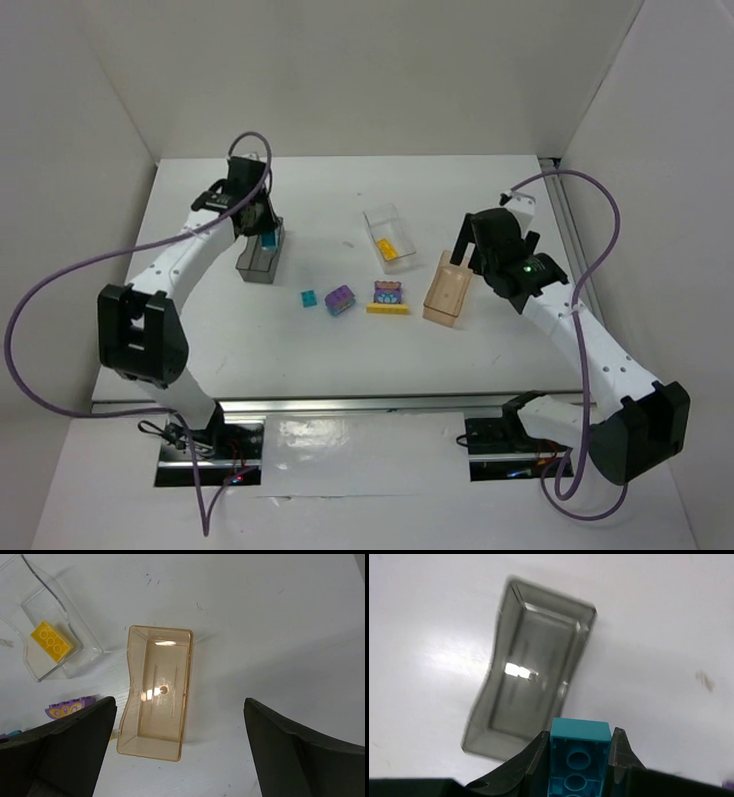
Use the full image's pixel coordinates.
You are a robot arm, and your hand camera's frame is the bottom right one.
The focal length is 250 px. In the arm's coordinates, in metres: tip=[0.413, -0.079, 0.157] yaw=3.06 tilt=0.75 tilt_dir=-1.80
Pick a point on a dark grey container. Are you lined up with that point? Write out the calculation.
Dark grey container: at (533, 675)
Spot straight below the gripper: (553, 706)
Error right in the image: about -0.022 m
Error up in the image: about 0.035 m
Image right, in the arm's axes = (cos(yaw), sin(yaw)) = (cos(3.06), sin(3.06)) = (-0.997, 0.082)
Image up, in the arm's axes = (-sin(yaw), cos(yaw)) = (-0.082, -0.997)
Move = error right * image right + error up * image up = -0.022 * (-0.997, 0.082) + 0.035 * (-0.082, -0.997) = (0.019, -0.037) m
Goal = tip + move = (0.413, -0.079) + (0.019, -0.037) = (0.432, -0.116) m
Distance to move = sqrt(0.019^2 + (-0.037)^2) = 0.042 m
Lined up (within 0.02 m)? 0.042 >= 0.02, so no
